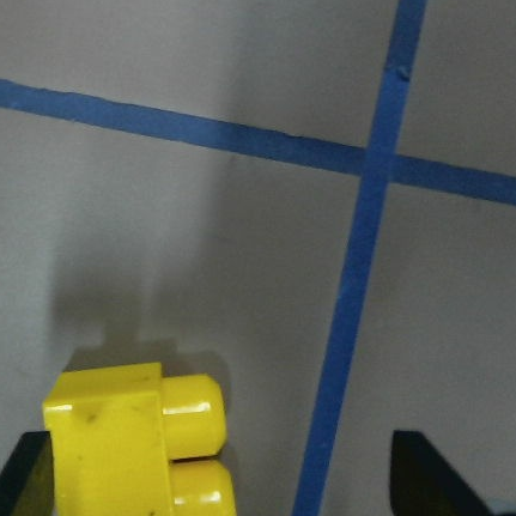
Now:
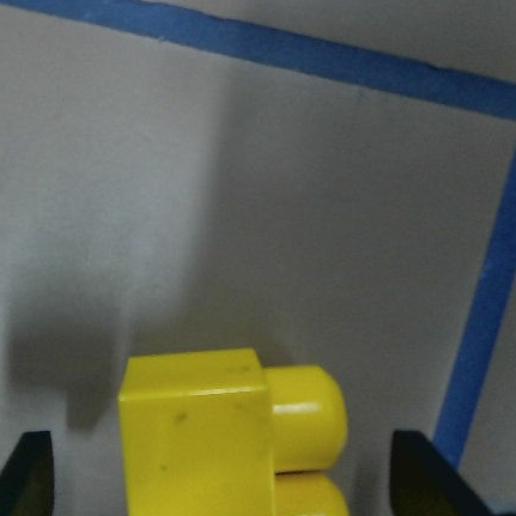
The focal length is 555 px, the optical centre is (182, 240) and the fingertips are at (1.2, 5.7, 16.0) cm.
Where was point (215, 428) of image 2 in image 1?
[119, 425]
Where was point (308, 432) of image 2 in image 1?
[195, 427]
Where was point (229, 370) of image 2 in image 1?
[132, 380]
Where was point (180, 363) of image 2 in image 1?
[97, 375]
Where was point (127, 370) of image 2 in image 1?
[55, 383]
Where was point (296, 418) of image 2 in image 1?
[185, 416]
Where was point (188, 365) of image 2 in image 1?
[103, 377]
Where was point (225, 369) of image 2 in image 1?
[130, 379]
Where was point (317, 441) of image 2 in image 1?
[203, 433]
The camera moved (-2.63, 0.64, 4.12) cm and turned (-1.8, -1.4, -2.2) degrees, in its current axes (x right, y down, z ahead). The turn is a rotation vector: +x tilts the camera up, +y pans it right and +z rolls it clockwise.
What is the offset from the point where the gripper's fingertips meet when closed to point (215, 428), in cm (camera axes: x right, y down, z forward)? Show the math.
In image 1: (119, 425)
Lens distortion: small
Corrected for the turn = (119, 425) rotated by (1.8, 1.4, 2.2) degrees = (127, 403)
Parallax in x = 127 - 215 = -88 px
Pixels from centre = 127 - 182 = -55 px
Depth = (focal length * move right - pixels from centre * move ahead) / parallax = (555 * (-2.63) - (-55) * 4.12) / (-88) = (-1459.65 - (-226.6)) / (-88) = -1233.05 / (-88) = 14.0 cm
Right of the camera = (x - centre x) * depth / focal length = (215 - 182) * 14.0 / 555 = 0.8 cm
Down from the camera = (y - centre y) * depth / focal length = (428 - 240) * 14.0 / 555 = 4.7 cm
Offset = (right, down, depth) - fingertips = (0.8, 4.7, 14.0) - (1.2, 5.7, 16.0) = (-0.4, -1.0, -2.0) cm
Would closing now pinch that exact spot? maybe
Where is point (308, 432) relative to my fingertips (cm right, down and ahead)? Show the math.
In image 1: (195, 427)
Lens distortion: small
Corrected for the turn = (195, 427) rotated by (1.8, 1.4, 2.2) degrees = (202, 409)
Parallax in x = 202 - 308 = -106 px
Pixels from centre = 202 - 182 = 20 px
Depth = (focal length * move right - pixels from centre * move ahead) / parallax = (555 * (-2.63) - 20 * 4.12) / (-106) = (-1459.65 - 82.4) / (-106) = -1542.05 / (-106) = 14.5 cm
Right of the camera = (x - centre x) * depth / focal length = (308 - 182) * 14.5 / 555 = 3.3 cm
Down from the camera = (y - centre y) * depth / focal length = (432 - 240) * 14.5 / 555 = 5.0 cm
Offset = (right, down, depth) - fingertips = (3.3, 5.0, 14.5) - (1.2, 5.7, 16.0) = (2.1, -0.7, -1.5) cm
Would closing now pinch that exact spot? maybe
